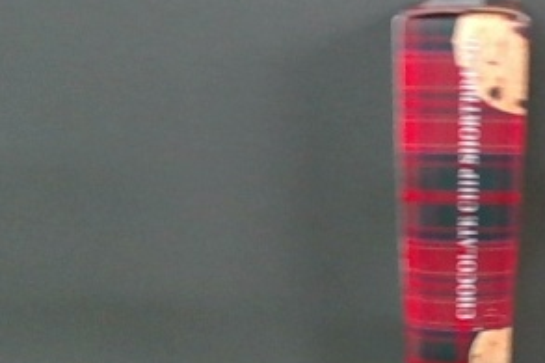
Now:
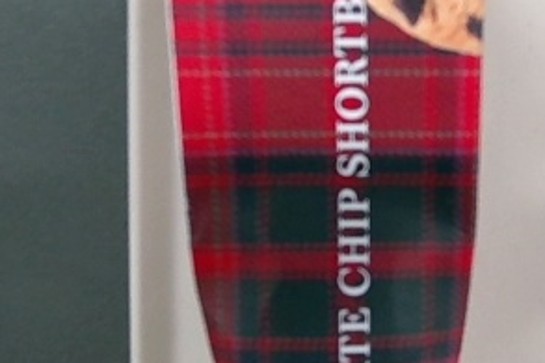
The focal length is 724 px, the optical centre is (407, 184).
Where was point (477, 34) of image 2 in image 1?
moved
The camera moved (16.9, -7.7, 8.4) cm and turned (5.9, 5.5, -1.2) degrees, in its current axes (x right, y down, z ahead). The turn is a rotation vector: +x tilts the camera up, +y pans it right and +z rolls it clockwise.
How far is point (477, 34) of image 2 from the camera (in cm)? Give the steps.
In image 1: it moved, so can't triangulate
Depth: about 9.0 cm
